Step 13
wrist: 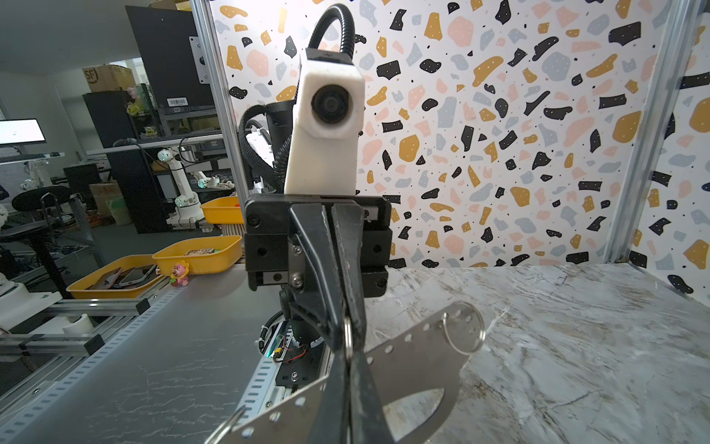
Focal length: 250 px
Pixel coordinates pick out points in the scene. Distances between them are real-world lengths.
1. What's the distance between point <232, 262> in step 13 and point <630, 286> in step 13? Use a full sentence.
The segment joining point <232, 262> in step 13 and point <630, 286> in step 13 has a length of 40.2 in.
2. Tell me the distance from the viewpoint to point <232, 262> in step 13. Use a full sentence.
The estimated depth of point <232, 262> in step 13 from the camera is 31.0 in.
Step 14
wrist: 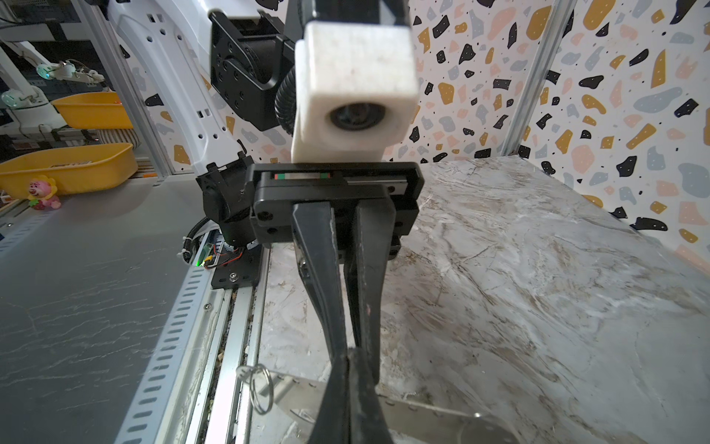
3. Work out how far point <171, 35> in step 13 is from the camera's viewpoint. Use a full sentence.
The scene depth at point <171, 35> in step 13 is 27.3 in.
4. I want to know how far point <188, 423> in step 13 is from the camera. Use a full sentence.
Seen from the camera, point <188, 423> in step 13 lies at a depth of 14.7 in.
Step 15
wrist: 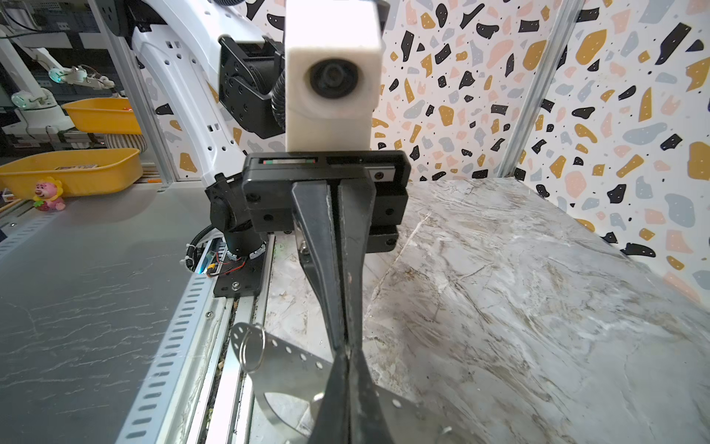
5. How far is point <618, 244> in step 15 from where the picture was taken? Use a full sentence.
Point <618, 244> in step 15 appears at a camera distance of 21.6 in.
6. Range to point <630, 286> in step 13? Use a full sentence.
Point <630, 286> in step 13 is at a depth of 21.6 in.
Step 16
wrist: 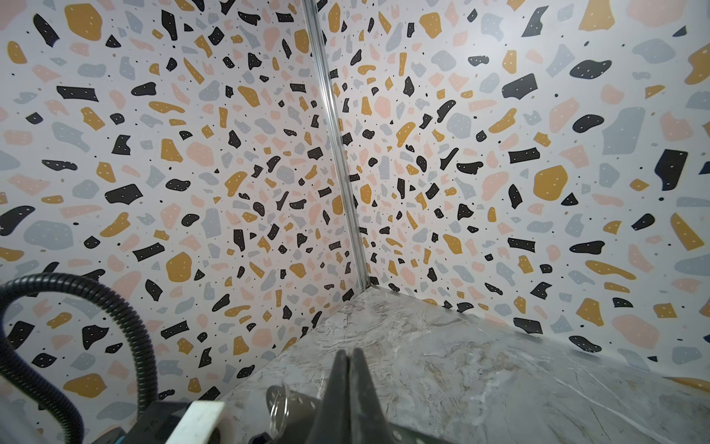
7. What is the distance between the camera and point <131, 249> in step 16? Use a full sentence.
The photo places point <131, 249> in step 16 at a depth of 21.3 in.
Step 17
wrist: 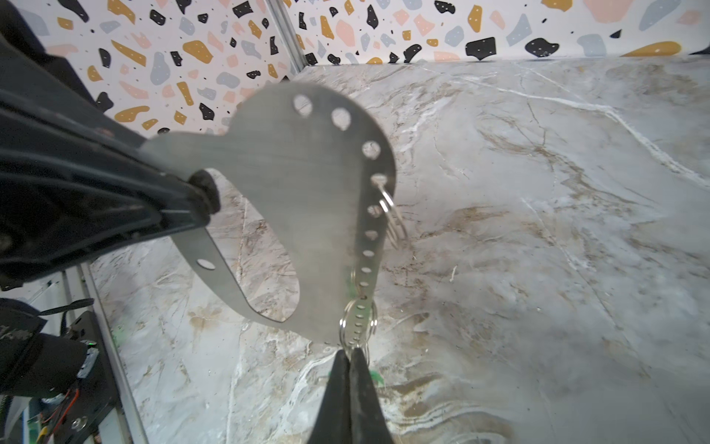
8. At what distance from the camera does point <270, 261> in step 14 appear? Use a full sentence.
In camera coordinates, point <270, 261> in step 14 has a depth of 16.9 in.
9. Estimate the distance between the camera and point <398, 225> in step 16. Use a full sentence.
Point <398, 225> in step 16 sits 31.4 in from the camera.
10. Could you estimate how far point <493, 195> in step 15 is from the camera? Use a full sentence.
The camera is separated from point <493, 195> in step 15 by 27.0 in.
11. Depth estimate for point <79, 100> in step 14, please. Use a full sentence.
The camera's distance to point <79, 100> in step 14 comes out to 28.3 in.
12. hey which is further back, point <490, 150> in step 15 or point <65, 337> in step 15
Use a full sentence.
Of point <490, 150> in step 15 and point <65, 337> in step 15, the more distant from the viewpoint is point <490, 150> in step 15.
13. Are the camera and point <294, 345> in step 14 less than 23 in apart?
yes
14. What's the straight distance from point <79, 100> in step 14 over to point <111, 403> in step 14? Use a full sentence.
distance from point <79, 100> in step 14 to point <111, 403> in step 14 is roughly 33.8 in
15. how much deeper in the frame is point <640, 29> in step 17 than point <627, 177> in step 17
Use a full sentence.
Subtracting the depth of point <627, 177> in step 17 from that of point <640, 29> in step 17 gives 3.9 in.
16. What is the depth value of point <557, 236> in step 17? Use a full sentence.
The distance between the lens and point <557, 236> in step 17 is 9.7 in.
